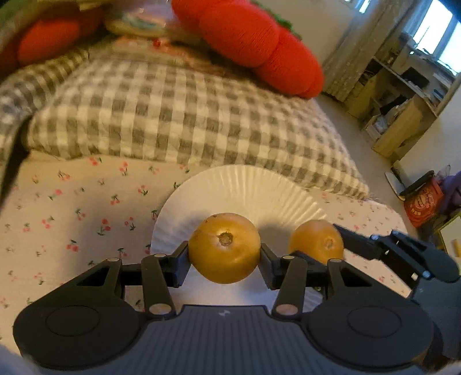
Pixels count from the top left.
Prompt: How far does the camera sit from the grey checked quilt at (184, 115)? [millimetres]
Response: roughly 247 mm

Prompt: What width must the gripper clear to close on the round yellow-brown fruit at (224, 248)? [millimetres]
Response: roughly 45 mm

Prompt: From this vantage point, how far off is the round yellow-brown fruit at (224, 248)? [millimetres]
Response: roughly 126 mm

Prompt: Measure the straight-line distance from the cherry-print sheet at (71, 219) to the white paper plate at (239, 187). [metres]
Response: roughly 0.189 m

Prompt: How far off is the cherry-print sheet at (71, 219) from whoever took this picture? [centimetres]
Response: roughly 18.7 cm

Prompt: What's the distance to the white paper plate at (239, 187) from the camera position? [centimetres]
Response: roughly 23.8 cm

